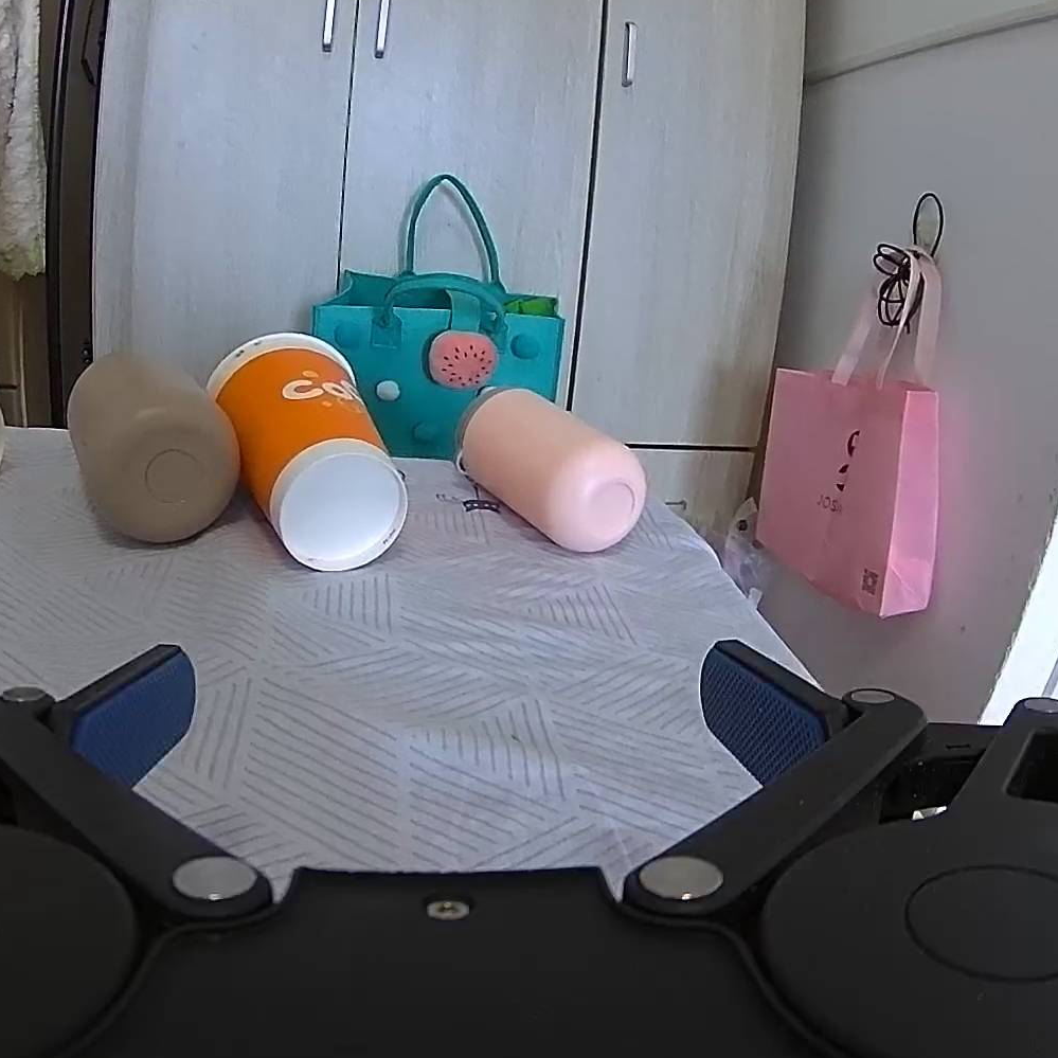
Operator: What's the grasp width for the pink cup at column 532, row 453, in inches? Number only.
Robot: 2.2
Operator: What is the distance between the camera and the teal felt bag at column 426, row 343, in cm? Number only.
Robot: 91.3
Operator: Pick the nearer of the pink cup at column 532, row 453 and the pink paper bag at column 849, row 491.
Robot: pink cup
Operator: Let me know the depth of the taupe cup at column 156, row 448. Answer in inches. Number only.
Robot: 13.1
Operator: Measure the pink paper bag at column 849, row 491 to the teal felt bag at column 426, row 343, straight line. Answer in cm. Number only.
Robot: 54.6
